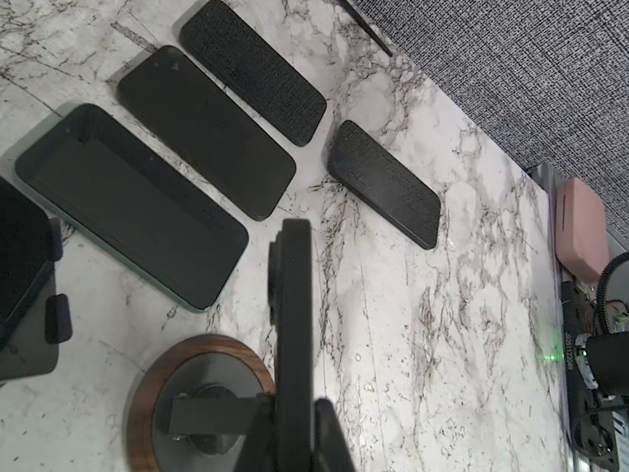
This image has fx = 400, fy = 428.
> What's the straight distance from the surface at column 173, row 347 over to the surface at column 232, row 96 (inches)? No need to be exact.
8
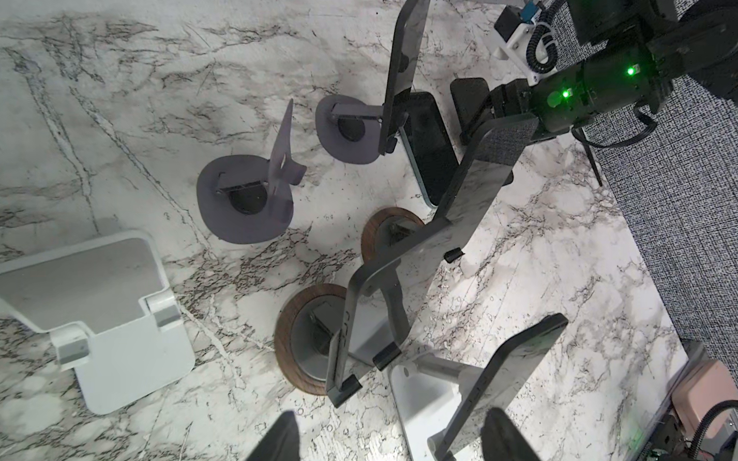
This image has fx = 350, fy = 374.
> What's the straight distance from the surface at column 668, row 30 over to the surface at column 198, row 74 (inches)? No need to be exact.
16
